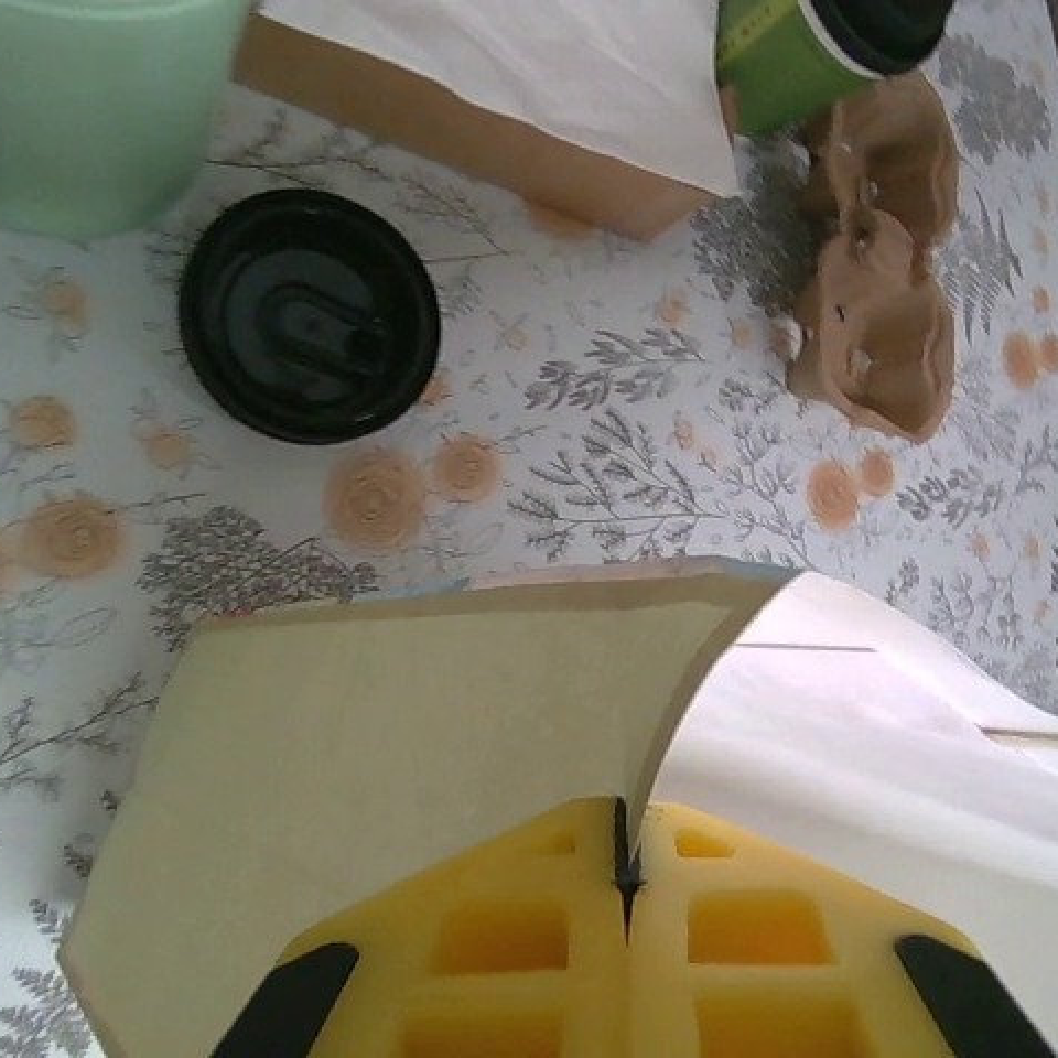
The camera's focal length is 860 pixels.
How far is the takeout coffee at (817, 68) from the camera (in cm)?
40.9
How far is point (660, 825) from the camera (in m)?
0.08
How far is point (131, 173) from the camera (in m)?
0.26
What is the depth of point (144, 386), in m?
0.30
